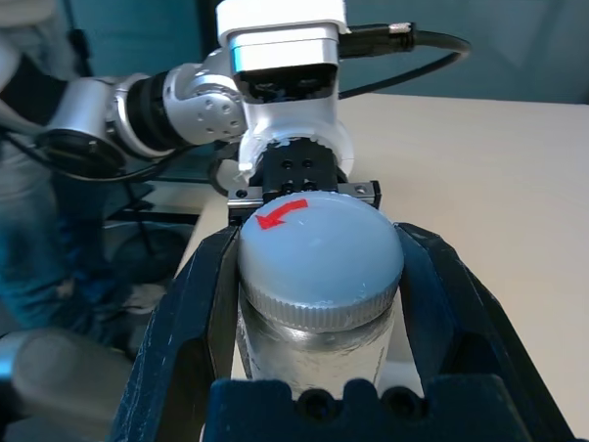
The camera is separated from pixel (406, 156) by 20 inches.
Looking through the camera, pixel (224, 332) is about 4 inches away.
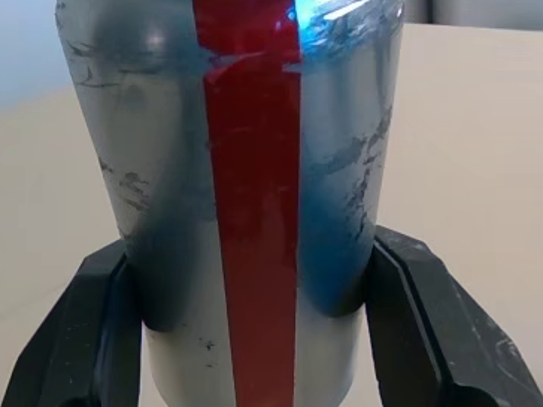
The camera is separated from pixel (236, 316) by 4 inches.
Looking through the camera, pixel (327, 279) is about 4 inches away.
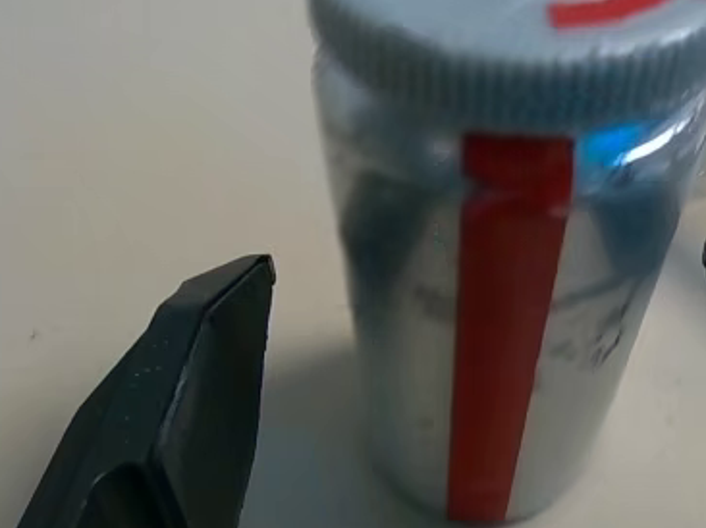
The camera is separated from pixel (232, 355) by 4 inches.
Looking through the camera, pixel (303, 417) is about 7 inches away.
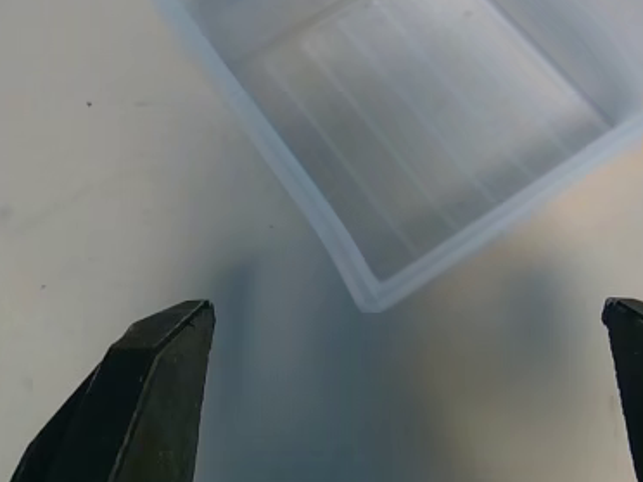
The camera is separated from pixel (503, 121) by 8 inches.
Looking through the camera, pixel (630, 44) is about 8 inches away.
